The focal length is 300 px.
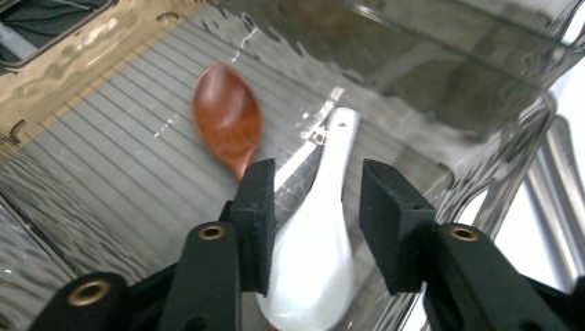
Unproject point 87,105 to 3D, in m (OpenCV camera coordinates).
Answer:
(-0.143, -0.042, 0.208)

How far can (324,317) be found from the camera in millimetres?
121

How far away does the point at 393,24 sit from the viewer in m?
0.136

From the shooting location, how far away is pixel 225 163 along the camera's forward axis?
17.5 cm

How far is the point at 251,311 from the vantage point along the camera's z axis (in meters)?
0.148

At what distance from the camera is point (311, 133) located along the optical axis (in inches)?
7.69

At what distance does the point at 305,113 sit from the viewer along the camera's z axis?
202 mm

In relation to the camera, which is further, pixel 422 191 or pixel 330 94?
pixel 330 94

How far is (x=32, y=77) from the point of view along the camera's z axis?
190 millimetres

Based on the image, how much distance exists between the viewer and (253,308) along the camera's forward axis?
149mm

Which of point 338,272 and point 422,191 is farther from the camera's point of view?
point 422,191

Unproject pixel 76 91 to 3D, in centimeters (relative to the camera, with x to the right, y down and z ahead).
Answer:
(-15.4, -5.2, 21.1)

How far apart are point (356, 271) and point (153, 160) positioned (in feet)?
0.456

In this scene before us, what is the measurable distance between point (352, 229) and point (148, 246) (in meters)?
0.115

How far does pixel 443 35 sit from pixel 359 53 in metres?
0.042

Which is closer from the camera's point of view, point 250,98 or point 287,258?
point 287,258

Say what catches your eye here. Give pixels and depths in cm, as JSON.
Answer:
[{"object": "white ceramic soup spoon", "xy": [313, 242], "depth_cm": 14.1}, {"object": "brown wooden spoon", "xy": [228, 117], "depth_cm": 17.9}]

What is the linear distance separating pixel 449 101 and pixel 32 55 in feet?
0.818
